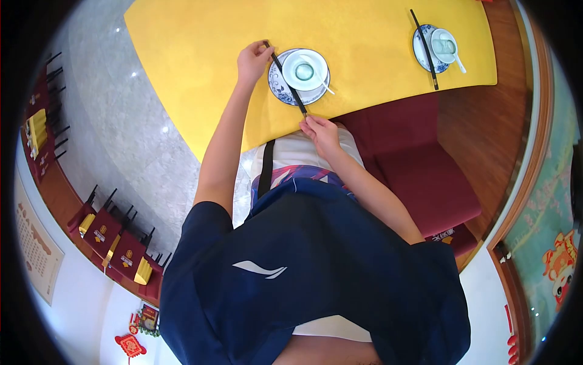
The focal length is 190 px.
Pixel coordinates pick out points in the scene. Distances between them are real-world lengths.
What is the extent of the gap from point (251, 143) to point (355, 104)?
34.6 centimetres

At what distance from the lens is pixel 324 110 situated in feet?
1.678

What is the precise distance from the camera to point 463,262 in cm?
97.6

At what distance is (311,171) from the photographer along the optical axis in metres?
0.486

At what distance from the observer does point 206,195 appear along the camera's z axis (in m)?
0.311

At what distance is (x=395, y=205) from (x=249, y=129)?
0.461 meters

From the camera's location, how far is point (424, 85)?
16.94 inches

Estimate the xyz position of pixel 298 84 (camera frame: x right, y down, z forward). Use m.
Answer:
(-0.007, -0.261, 0.423)

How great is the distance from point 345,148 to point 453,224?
21.94 inches

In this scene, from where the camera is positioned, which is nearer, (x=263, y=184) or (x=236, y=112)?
(x=236, y=112)

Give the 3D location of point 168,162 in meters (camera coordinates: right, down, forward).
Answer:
(-1.267, -0.230, 1.438)

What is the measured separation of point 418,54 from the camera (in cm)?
36.2

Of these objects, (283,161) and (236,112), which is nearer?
(236,112)

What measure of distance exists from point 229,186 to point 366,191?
0.294 meters

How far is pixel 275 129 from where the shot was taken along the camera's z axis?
550 millimetres

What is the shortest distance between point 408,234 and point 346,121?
0.634 m

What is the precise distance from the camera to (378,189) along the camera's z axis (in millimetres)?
392

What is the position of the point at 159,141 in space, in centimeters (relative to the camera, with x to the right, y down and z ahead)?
(-128.9, -41.3, 129.8)

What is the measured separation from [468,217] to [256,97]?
37.88 inches

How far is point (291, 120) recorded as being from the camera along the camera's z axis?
0.534 m
